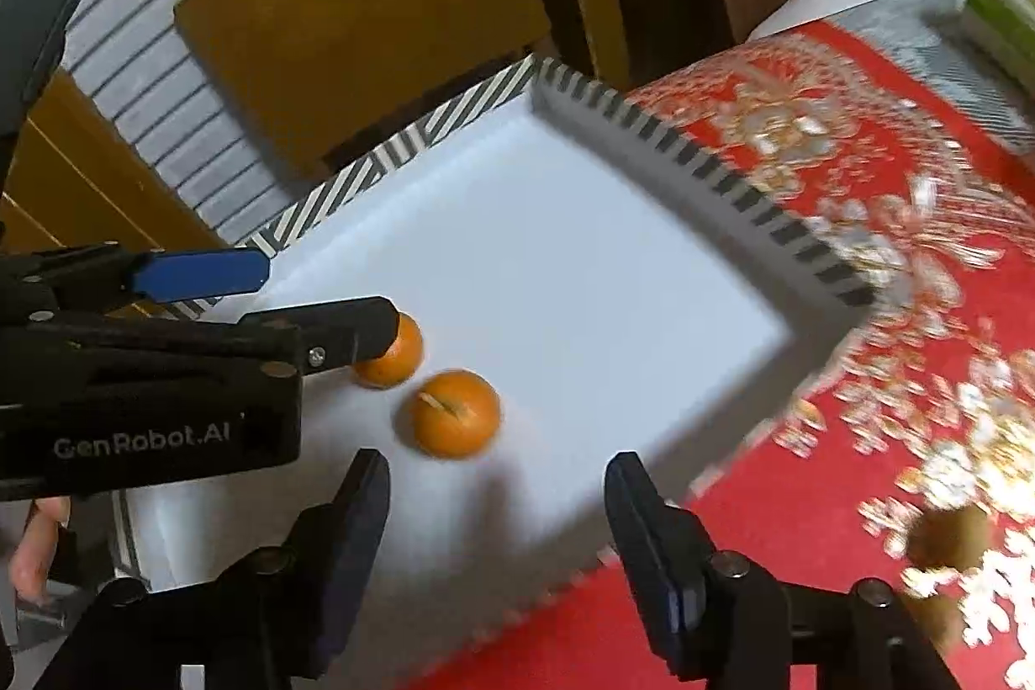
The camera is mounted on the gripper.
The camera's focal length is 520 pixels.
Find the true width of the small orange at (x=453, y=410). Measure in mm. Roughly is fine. 33 mm
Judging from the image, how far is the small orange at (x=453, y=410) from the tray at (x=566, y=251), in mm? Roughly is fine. 95 mm
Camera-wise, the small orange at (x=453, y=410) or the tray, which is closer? the small orange
